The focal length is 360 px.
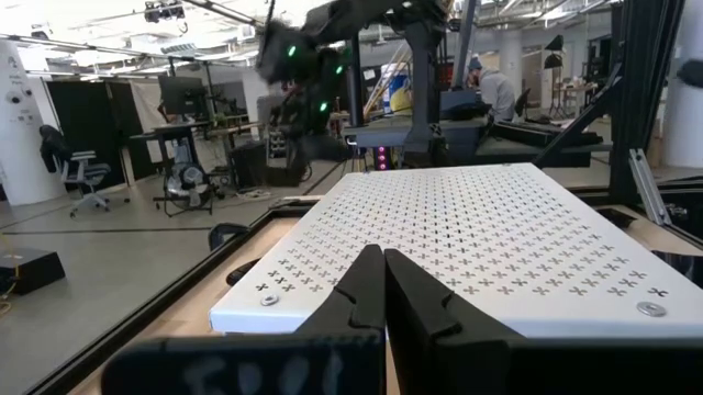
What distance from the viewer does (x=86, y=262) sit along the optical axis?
2605mm

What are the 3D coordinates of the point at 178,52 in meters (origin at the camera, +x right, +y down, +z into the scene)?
(-2.284, -1.928, 4.576)

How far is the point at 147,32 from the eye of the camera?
445.7 centimetres

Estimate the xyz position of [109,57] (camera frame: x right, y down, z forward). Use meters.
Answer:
(-3.157, -1.843, 4.528)

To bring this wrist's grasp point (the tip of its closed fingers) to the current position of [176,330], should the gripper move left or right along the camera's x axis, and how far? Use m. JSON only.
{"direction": "left", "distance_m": 0.203}

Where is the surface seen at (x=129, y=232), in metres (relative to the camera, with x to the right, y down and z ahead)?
(-1.964, 0.274, 3.074)

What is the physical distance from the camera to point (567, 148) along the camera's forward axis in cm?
71.9

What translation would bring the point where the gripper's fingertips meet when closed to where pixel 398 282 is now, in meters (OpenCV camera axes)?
(0.000, 0.000, -0.027)

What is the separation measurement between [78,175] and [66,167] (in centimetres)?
15.2

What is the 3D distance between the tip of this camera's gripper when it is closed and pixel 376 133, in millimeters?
993

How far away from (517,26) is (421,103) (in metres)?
4.053

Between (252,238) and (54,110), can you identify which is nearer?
(252,238)

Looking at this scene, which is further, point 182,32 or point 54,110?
point 182,32

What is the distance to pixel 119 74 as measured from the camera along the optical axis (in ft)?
15.120

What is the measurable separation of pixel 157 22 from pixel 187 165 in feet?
7.047

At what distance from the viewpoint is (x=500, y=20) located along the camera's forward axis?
388.2cm

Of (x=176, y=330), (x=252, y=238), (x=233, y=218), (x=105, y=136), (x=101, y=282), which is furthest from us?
(x=105, y=136)

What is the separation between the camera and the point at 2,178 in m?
4.020

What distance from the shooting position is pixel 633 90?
2.039ft

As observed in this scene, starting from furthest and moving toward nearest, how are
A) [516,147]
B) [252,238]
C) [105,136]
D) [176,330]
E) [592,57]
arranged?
[105,136], [592,57], [516,147], [252,238], [176,330]

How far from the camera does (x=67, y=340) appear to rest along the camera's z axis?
1792 millimetres

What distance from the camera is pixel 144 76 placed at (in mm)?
4644

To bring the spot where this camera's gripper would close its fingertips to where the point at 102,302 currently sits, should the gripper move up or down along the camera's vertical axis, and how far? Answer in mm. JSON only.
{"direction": "down", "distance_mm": 585}

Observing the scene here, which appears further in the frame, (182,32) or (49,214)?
(182,32)

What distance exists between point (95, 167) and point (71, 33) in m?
1.744

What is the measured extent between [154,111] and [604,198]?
191.81 inches

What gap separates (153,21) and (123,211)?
8.222 ft
